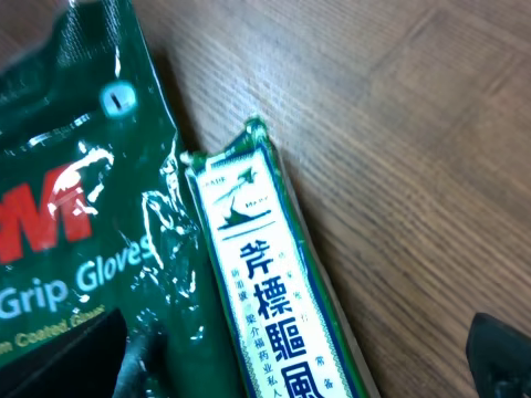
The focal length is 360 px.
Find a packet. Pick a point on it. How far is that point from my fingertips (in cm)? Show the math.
Where the fingertips would meet: at (295, 329), depth ≈ 9.5 cm
Packet: at (298, 353), depth ≈ 9.1 cm
Ahead = object depth − fingertip depth = 9.1 − 9.5 = -0.4 cm
Right of the fingertips ≈ 0.1 cm
Down from the fingertips ≈ 0.5 cm
Total distance = √(ahead² + right² + down²) = √((-0.4)² + 0.1² + 0.5²) = 0.6 cm
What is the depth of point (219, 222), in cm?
10.0
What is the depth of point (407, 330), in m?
0.114
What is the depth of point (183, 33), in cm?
15.8
